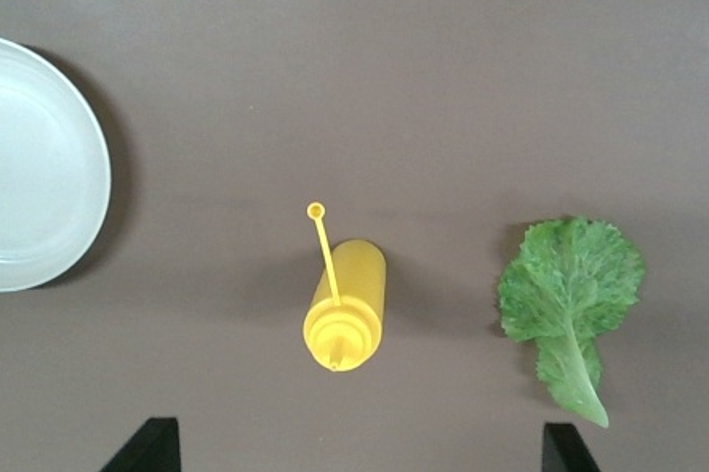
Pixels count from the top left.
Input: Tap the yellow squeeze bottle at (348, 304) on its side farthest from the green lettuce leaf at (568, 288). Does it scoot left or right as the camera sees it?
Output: Right
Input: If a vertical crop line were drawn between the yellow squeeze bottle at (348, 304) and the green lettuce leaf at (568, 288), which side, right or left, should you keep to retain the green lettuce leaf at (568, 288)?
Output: Right
